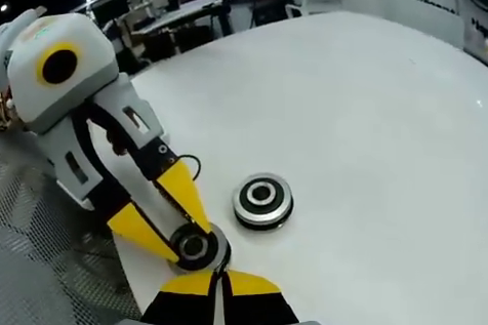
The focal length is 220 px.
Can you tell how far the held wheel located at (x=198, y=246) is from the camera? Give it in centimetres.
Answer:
13.1 centimetres
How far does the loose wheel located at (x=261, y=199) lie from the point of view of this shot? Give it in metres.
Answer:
0.146 metres
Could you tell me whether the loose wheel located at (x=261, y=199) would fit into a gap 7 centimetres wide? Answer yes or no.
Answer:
yes
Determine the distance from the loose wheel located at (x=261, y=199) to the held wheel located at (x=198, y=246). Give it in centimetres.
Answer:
5.3 centimetres
